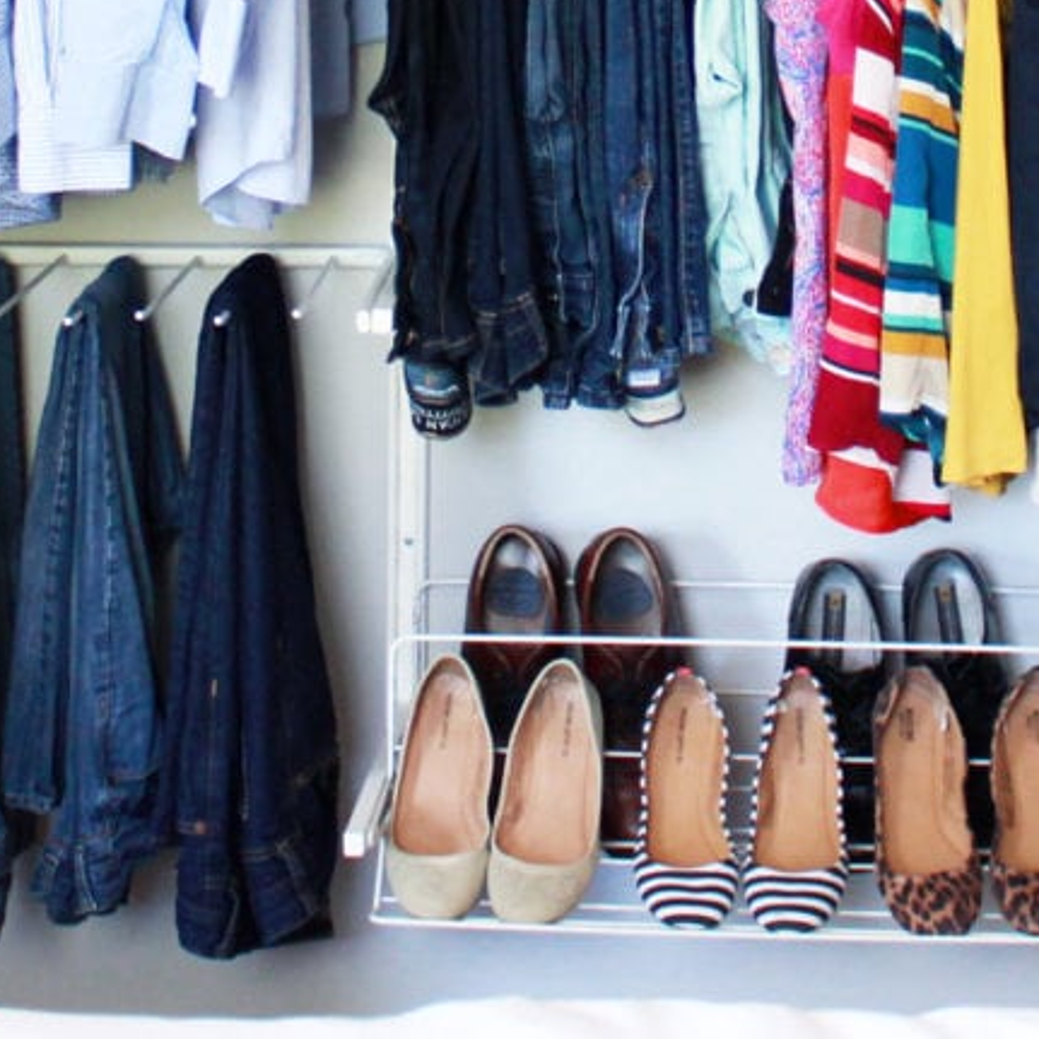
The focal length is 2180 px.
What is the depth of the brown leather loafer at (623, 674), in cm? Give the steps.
Opposite edges: (600, 533), (633, 840)
True size ~ 35.8 cm
Size in pixels = sqrt((633 - 600)**2 + (840 - 533)**2) = 309 px
Distance = focal length * true size / size in pixels = 2180 * 35.8 / 309 = 252.6 cm
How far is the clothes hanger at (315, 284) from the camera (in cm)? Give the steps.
Opposite edges: (337, 257), (293, 320)
True size ~ 9.0 cm
Size in pixels = sqrt((337 - 293)**2 + (320 - 257)**2) = 77 px
Distance = focal length * true size / size in pixels = 2180 * 9.0 / 77 = 254.8 cm
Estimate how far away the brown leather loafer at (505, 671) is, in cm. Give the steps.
Opposite edges: (519, 524), (502, 746)
True size ~ 26.0 cm
Size in pixels = sqrt((519 - 502)**2 + (746 - 524)**2) = 223 px
Distance = focal length * true size / size in pixels = 2180 * 26.0 / 223 = 254.2 cm
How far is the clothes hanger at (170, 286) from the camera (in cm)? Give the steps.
Opposite edges: (138, 321), (202, 257)
True size ~ 10.8 cm
Size in pixels = sqrt((202 - 138)**2 + (321 - 257)**2) = 91 px
Distance = focal length * true size / size in pixels = 2180 * 10.8 / 91 = 258.7 cm
